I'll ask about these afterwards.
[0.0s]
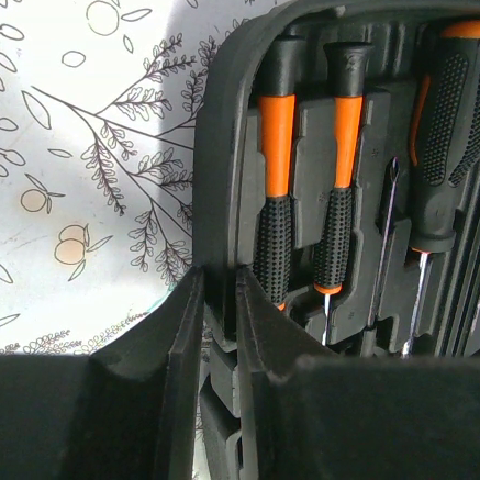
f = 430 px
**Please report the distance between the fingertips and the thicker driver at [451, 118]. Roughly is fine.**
109 millimetres

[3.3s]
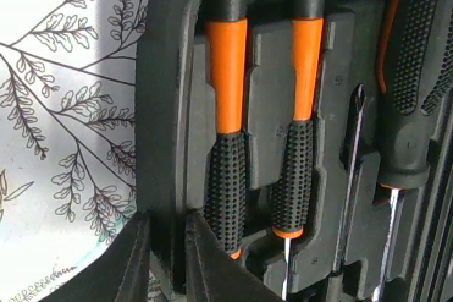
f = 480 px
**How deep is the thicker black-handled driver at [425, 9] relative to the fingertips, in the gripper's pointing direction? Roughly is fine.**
60 millimetres

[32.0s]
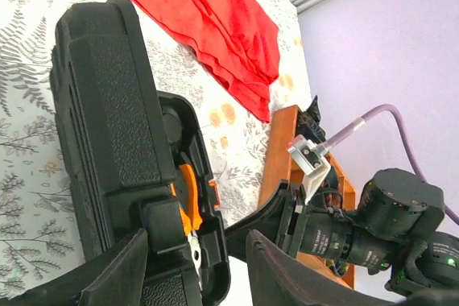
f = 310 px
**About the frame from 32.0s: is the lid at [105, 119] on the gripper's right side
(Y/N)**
N

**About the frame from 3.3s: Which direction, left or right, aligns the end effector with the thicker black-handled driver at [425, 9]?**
right

